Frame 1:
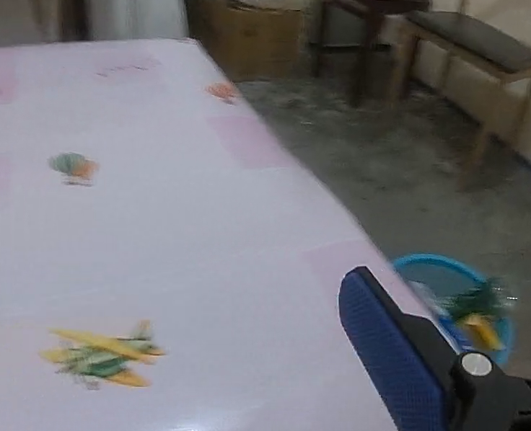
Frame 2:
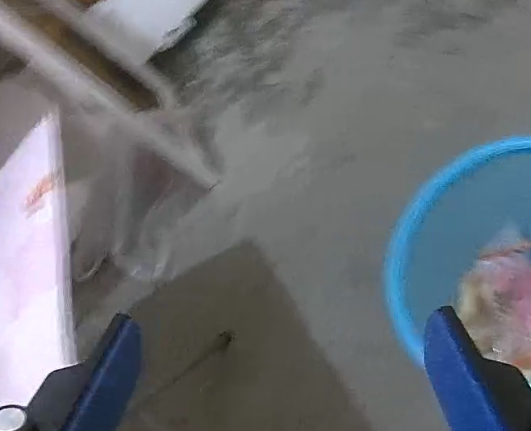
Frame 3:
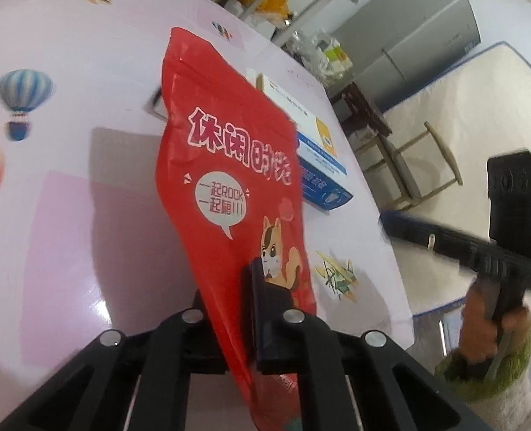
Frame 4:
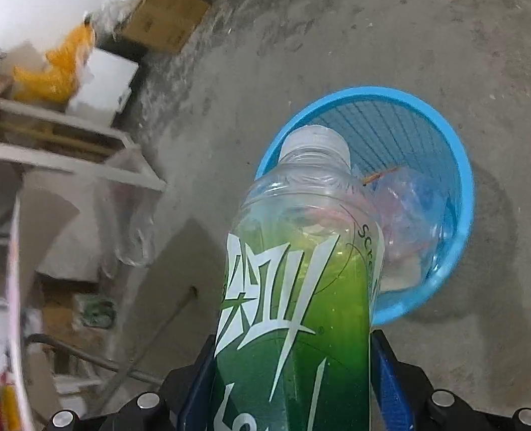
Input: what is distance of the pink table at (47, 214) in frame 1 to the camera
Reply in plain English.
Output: The pink table at (47, 214) in frame 1 sits 31.0cm from the camera.
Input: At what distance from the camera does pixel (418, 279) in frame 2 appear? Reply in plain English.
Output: Pixel (418, 279) in frame 2 appears at a camera distance of 47.8cm.
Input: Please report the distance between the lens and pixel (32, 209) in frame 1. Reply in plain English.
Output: The camera depth at pixel (32, 209) in frame 1 is 31.0cm.
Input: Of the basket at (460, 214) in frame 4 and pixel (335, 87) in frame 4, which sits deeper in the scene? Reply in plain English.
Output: Of the basket at (460, 214) in frame 4 and pixel (335, 87) in frame 4, the more remote from the camera is pixel (335, 87) in frame 4.
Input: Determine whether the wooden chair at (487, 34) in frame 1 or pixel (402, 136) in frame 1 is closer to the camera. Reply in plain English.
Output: Of the wooden chair at (487, 34) in frame 1 and pixel (402, 136) in frame 1, the lower depth value goes to the wooden chair at (487, 34) in frame 1.
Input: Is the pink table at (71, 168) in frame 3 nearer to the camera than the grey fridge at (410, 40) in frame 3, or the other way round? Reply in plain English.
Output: The nearer to the camera, of the grey fridge at (410, 40) in frame 3 and the pink table at (71, 168) in frame 3, is the pink table.
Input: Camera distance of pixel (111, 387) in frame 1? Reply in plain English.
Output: The camera depth at pixel (111, 387) in frame 1 is 22.0cm.
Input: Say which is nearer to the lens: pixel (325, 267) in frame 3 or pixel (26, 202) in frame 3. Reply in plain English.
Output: In the depth comparison of pixel (325, 267) in frame 3 and pixel (26, 202) in frame 3, the closer one is pixel (26, 202) in frame 3.
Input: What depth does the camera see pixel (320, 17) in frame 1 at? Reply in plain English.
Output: Measured from the camera, pixel (320, 17) in frame 1 is 155.7cm away.
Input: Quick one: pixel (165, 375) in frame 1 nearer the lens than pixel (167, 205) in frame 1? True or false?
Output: True
